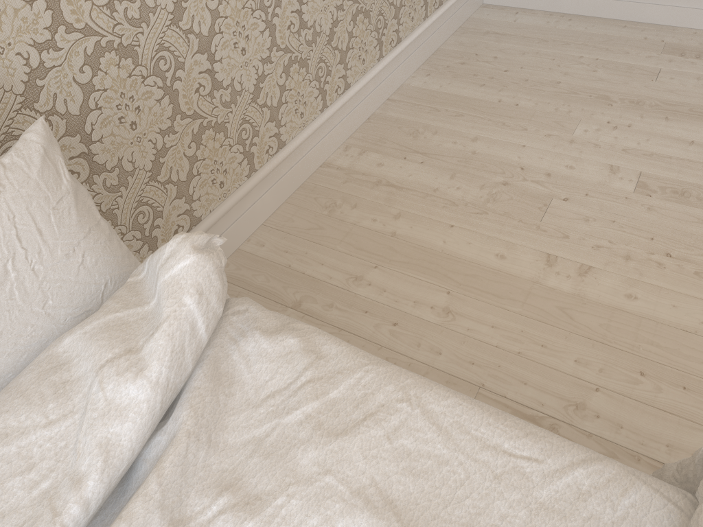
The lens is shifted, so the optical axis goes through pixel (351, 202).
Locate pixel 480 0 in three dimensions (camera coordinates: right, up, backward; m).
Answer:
(0.60, 0.94, -2.82)

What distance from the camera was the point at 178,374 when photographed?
2.28 ft

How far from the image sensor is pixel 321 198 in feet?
5.97

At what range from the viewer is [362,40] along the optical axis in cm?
200

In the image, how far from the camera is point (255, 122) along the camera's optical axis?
1.62 metres

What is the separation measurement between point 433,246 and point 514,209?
0.89 ft

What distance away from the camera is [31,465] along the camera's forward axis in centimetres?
63

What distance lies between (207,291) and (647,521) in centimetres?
53

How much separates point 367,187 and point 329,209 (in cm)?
15

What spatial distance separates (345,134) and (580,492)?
60.4 inches

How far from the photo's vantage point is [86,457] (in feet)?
2.06

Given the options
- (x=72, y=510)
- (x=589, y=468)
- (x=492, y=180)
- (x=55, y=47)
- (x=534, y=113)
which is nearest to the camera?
(x=72, y=510)

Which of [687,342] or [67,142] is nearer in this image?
[67,142]

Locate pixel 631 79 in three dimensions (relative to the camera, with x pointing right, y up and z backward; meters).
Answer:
(1.01, 0.45, -2.19)

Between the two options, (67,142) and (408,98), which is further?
(408,98)

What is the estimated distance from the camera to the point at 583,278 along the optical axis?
4.85 ft

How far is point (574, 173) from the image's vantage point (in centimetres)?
180

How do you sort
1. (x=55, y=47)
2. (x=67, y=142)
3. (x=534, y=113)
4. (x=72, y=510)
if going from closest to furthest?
1. (x=72, y=510)
2. (x=55, y=47)
3. (x=67, y=142)
4. (x=534, y=113)

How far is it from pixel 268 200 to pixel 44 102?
76 cm

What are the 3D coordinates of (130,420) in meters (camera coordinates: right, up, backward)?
(-0.24, -0.23, -0.65)

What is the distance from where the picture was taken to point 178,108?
1371 millimetres

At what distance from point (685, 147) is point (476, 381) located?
1.09m
